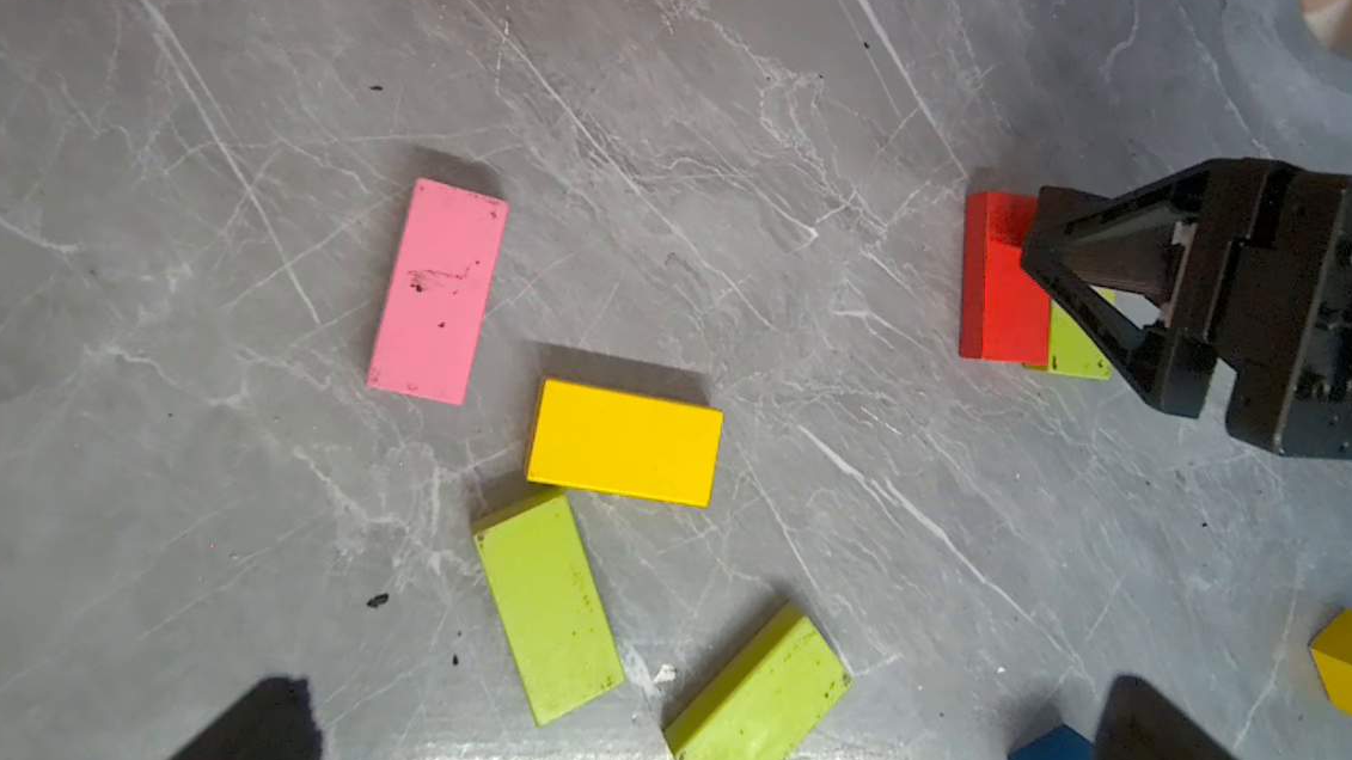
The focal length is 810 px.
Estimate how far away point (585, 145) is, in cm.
27.4
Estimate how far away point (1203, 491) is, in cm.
34.9
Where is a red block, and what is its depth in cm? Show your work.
Location: (1009, 312)
Endpoints: (1003, 360), (1011, 193)
Apparent span = sqrt((1011 - 1003)**2 + (360 - 193)**2) = 167 px
Real span ~ 6.0 cm
Depth = focal length * real span / apparent span = 810 * 6.0 / 167 = 29.1 cm
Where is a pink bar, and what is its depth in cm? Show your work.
Location: (435, 306)
Endpoints: (391, 281), (485, 304)
Apparent span = sqrt((485 - 391)**2 + (304 - 281)**2) = 97 px
Real span ~ 2.8 cm
Depth = focal length * real span / apparent span = 810 * 2.8 / 97 = 23.4 cm
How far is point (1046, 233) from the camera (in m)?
0.29
